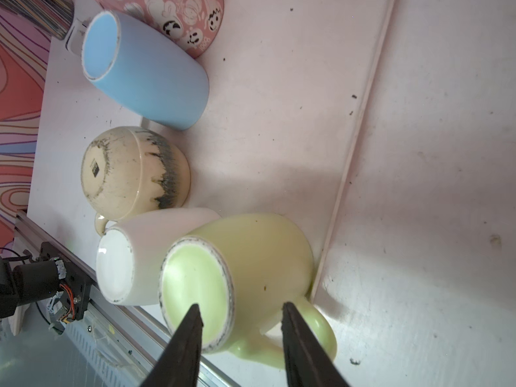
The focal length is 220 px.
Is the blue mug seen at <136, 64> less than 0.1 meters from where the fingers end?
no
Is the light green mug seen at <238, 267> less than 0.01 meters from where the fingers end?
no
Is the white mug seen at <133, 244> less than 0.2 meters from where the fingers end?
yes
